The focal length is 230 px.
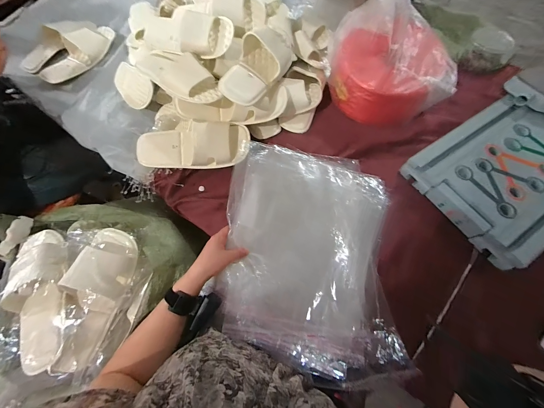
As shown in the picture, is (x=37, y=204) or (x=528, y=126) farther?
(x=37, y=204)

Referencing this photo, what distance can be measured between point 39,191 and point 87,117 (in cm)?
33.7

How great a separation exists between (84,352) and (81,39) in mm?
956

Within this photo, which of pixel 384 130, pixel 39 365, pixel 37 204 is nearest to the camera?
pixel 39 365

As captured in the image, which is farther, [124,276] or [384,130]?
[384,130]

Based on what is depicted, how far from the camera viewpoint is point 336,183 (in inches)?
21.67

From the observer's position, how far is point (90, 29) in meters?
0.806

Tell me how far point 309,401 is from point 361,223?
13.86 inches

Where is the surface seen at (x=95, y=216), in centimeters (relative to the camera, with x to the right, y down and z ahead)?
(-45.3, 3.1, 58.8)

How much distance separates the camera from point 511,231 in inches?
19.50

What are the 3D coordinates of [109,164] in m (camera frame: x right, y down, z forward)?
(-0.441, -0.108, 0.623)

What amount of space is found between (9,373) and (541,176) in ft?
3.997

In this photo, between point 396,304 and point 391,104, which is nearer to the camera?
point 396,304

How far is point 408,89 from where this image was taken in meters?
0.557

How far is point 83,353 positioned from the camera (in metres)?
0.460

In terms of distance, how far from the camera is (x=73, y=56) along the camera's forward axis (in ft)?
2.538

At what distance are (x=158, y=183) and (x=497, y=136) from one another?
2.882ft

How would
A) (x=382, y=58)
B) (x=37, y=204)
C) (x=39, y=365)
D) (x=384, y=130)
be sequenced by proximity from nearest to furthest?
(x=39, y=365) → (x=382, y=58) → (x=384, y=130) → (x=37, y=204)

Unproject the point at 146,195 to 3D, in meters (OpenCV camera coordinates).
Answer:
(-0.328, -0.021, 0.601)

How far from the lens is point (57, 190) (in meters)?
0.866

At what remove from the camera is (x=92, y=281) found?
18.23 inches

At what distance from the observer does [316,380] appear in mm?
399

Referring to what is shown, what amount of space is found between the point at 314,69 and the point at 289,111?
6.04 inches
